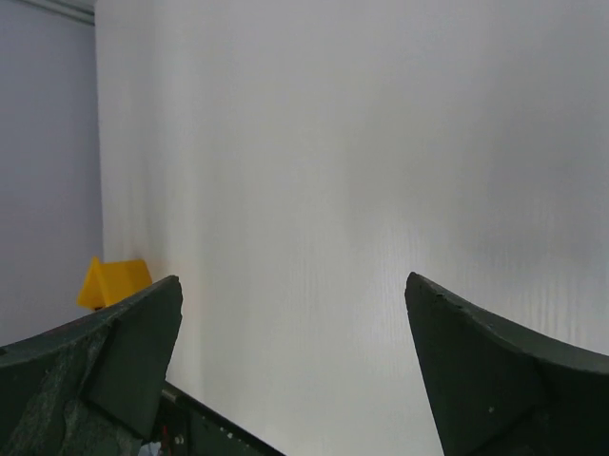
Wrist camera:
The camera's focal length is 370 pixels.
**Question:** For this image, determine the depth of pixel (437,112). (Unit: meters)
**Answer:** 0.264

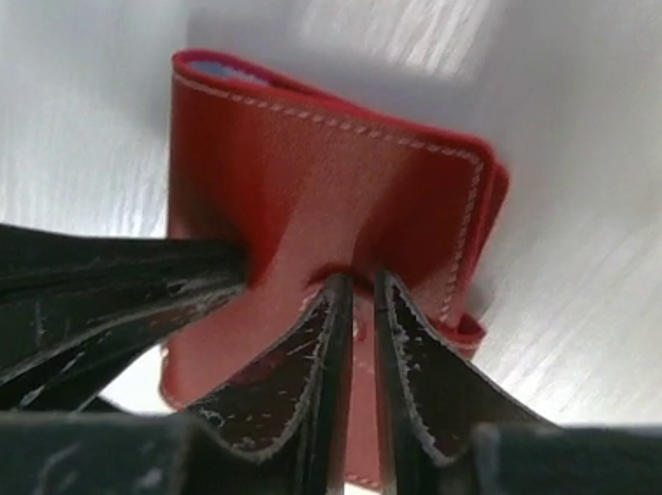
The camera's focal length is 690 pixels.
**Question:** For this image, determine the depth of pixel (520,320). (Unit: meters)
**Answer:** 0.164

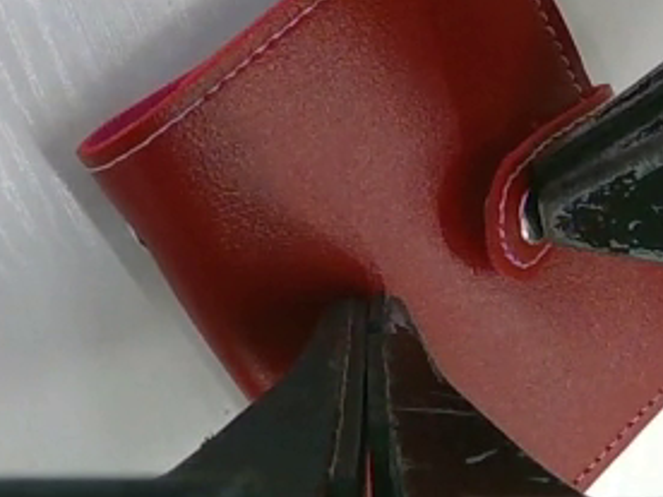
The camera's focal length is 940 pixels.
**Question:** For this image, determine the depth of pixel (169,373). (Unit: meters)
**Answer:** 0.152

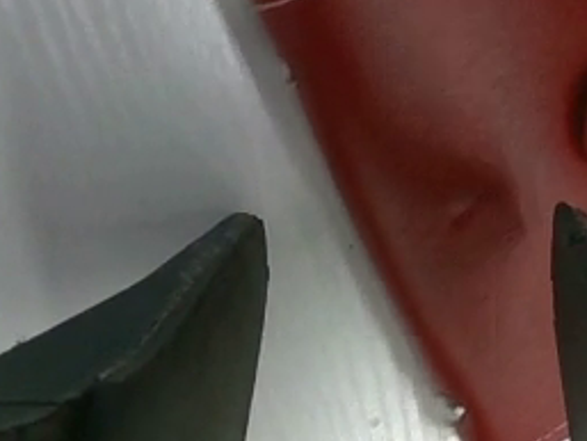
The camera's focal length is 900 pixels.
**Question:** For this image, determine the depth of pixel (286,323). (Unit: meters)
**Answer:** 0.162

